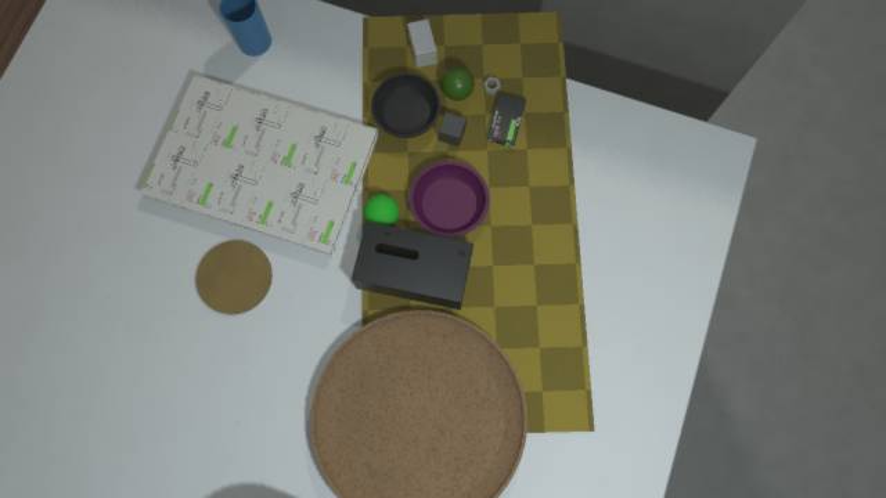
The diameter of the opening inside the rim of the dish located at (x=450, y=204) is 3 in.
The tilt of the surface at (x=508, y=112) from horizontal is 0 degrees.
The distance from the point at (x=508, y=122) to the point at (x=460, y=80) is 3 in.
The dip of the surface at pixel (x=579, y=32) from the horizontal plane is 90 degrees.
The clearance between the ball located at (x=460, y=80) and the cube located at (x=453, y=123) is 1 in.
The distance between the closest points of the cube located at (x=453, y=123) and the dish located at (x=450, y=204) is 1 in.
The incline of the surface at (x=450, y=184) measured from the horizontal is 2 degrees.
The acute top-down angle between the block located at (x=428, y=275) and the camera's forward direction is 77 degrees.
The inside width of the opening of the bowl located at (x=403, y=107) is 3 in.
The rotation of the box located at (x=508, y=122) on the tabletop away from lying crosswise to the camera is 75 degrees.
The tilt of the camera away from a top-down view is 15 degrees.
